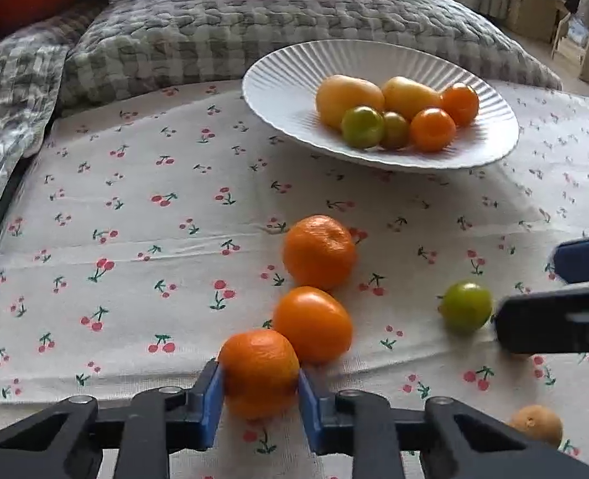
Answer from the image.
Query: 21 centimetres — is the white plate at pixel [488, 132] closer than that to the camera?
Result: no
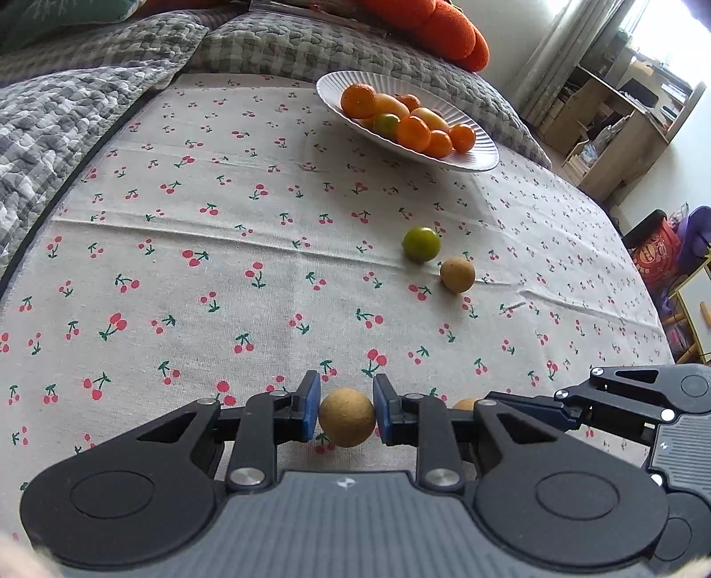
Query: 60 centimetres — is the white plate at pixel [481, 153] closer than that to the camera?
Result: yes
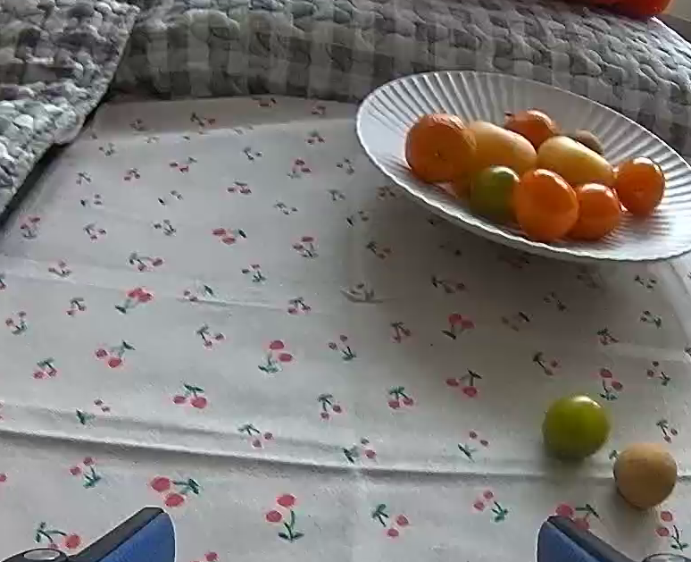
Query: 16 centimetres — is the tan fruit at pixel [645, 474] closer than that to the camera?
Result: no
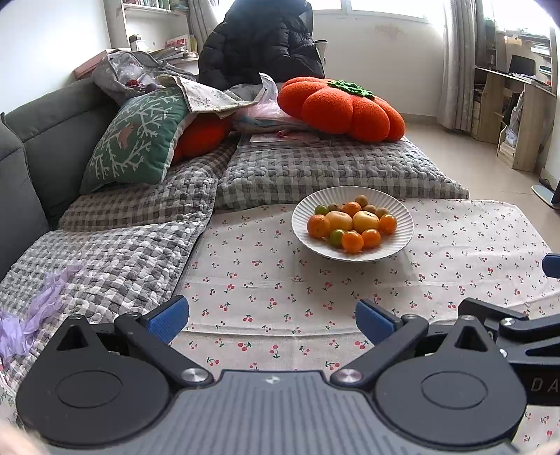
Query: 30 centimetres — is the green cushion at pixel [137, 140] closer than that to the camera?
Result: no
